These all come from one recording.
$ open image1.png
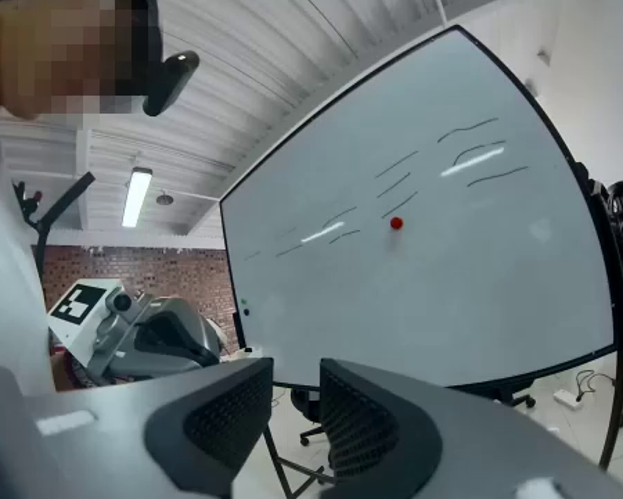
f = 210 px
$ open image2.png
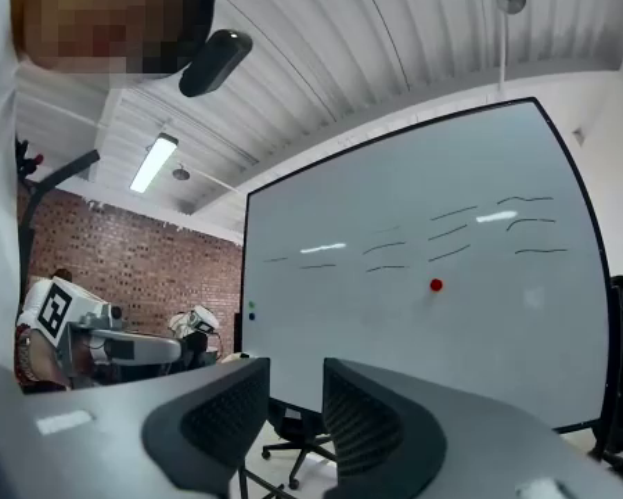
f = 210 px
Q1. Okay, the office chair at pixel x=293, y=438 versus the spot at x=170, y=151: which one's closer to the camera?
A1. The office chair at pixel x=293, y=438.

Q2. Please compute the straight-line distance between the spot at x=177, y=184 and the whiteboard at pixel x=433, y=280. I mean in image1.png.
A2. Approx. 304.3 cm.

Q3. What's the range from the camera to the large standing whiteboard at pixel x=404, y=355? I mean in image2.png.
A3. Approx. 47.9 cm.

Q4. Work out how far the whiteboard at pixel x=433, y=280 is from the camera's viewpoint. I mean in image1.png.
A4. Approx. 44.4 cm.

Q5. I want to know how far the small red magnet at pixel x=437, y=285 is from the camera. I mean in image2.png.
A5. Approx. 48.1 cm.

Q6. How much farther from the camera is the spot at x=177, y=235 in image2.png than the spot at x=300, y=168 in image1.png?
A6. 253.3 cm.

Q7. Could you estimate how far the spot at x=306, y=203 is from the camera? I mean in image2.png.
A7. Approx. 78.3 cm.

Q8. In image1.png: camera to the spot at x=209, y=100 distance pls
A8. Approx. 154.9 cm.

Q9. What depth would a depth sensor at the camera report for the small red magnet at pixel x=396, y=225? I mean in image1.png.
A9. Approx. 50.2 cm.

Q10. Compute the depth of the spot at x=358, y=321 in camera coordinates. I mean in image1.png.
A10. Approx. 54.8 cm.

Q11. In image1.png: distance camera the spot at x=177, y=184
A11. Approx. 245.4 cm.

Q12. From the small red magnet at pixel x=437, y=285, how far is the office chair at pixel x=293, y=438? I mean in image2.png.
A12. Approx. 126.8 cm.

